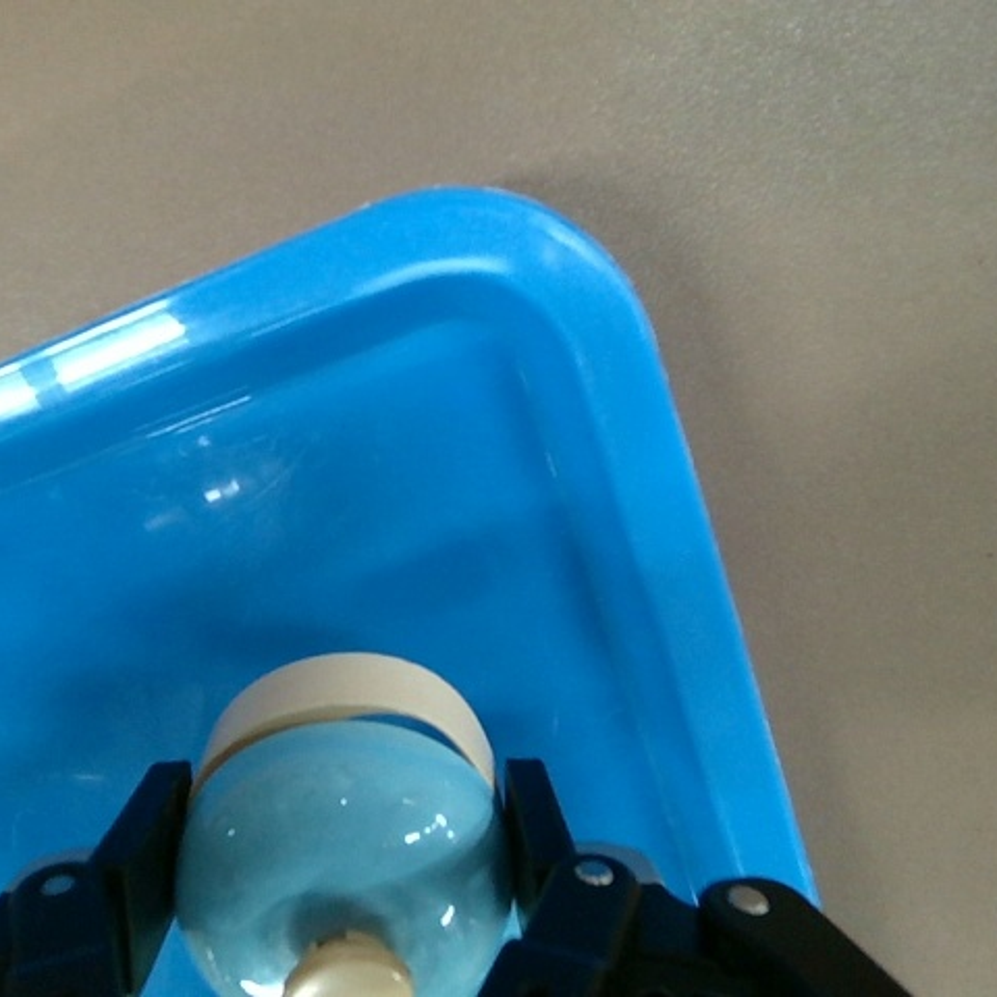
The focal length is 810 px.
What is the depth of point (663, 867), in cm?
19.4
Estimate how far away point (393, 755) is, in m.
0.127
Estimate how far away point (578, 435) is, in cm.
15.0
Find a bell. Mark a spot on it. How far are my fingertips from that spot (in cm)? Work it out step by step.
Where the fingertips would meet: at (346, 794), depth ~ 16.4 cm
Bell: at (343, 821), depth ~ 12.0 cm
Forward = object depth - fingertip depth = 12.0 - 16.4 = -4.4 cm
Right of the fingertips ~ 0.2 cm
Down from the fingertips ~ -1.2 cm
Distance = sqrt(forward**2 + right**2 + down**2) = sqrt((-4.4)**2 + 0.2**2 + (-1.2)**2) = 4.6 cm
